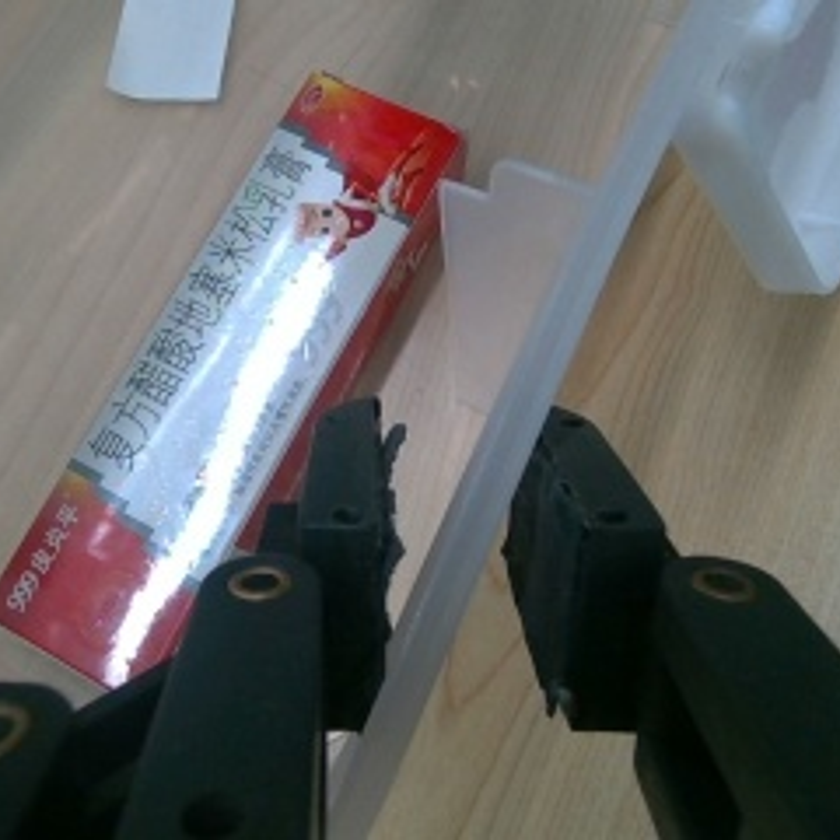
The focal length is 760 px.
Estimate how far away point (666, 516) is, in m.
0.169
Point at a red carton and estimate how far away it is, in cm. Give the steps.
Position in the image: (292, 292)
Edges: (67, 664), (402, 109)
Size in pixels = sqrt((402 - 67)^2 + (664 - 109)^2) = 648 px
Actual size ≈ 13.7 cm
Distance = focal length * actual size / size in pixels = 760 * 13.7 / 648 = 16.1 cm
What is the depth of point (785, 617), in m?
0.065
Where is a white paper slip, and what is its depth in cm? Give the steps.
Position in the image: (166, 64)
Edges: (117, 50), (225, 50)
Size in pixels = 225 - 117 = 108 px
Actual size ≈ 3.2 cm
Distance = focal length * actual size / size in pixels = 760 * 3.2 / 108 = 22.5 cm
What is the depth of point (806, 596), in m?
0.162
